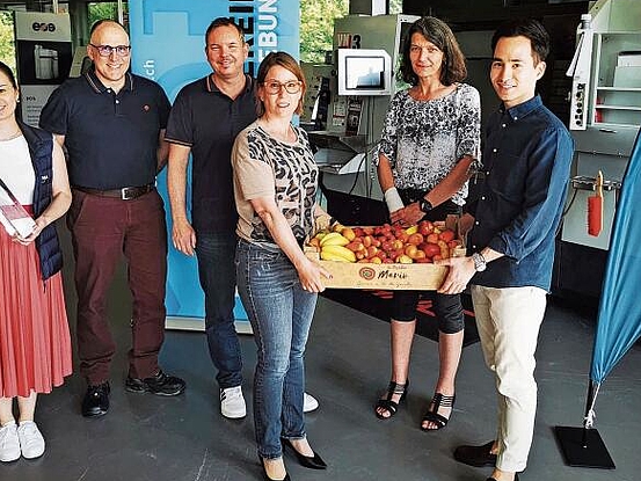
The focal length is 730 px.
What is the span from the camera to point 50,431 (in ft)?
10.3

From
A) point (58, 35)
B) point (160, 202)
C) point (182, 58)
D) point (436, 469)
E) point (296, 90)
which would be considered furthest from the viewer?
point (58, 35)

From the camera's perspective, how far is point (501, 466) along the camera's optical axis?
2582mm

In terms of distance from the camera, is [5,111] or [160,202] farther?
[160,202]

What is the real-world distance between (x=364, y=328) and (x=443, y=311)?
4.68 ft

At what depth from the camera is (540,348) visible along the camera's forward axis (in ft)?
13.5

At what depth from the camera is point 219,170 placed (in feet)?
10.1

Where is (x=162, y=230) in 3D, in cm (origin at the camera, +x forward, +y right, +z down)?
(338, -73, -5)

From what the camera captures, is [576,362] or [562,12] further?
[562,12]

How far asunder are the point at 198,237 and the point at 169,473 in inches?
38.3

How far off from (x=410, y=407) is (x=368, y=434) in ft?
1.07

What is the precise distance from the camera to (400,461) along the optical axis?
289 centimetres

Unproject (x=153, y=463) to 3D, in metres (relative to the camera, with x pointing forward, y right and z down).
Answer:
(2.90, -0.66, 0.88)

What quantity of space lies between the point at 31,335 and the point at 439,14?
449cm

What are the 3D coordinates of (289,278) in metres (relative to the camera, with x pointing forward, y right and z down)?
(2.49, -0.11, 0.13)

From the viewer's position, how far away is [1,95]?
2631 millimetres

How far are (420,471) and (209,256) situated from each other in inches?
48.9

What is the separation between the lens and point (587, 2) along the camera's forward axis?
452 cm

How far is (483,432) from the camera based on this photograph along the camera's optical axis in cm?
311

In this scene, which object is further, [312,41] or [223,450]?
[312,41]

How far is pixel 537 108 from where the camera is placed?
2.33m

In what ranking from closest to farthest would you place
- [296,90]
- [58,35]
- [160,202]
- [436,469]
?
[296,90] → [436,469] → [160,202] → [58,35]

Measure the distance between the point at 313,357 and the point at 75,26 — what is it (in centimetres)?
822
